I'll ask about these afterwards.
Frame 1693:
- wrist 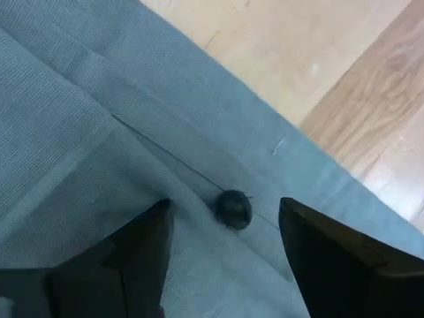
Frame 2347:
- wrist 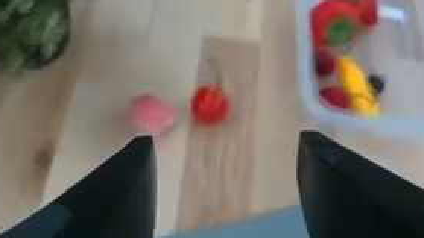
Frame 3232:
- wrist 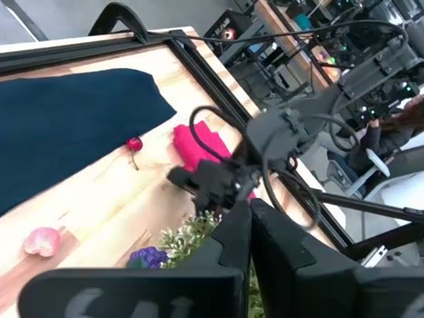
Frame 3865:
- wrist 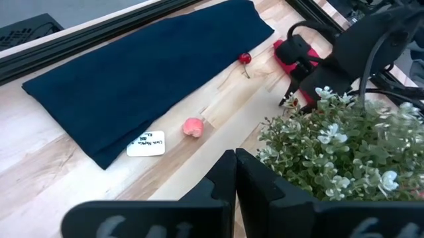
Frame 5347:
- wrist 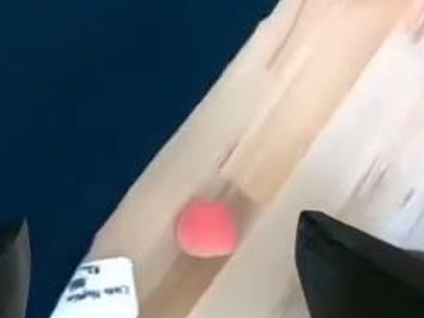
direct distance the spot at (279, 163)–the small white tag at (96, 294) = 5.1 in
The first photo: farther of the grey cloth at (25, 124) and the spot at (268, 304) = the spot at (268, 304)
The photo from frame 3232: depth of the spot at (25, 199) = 12.3 in
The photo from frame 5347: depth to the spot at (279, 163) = 13.2 in
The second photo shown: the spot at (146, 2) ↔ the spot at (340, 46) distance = 6.2 in
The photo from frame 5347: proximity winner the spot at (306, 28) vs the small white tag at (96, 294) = the small white tag at (96, 294)
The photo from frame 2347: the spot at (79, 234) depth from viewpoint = 2.5 in
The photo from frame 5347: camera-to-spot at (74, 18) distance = 10.4 in
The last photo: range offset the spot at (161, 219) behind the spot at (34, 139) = 1.6 in
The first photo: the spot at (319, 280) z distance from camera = 3.1 in
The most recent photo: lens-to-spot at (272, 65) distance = 12.9 in
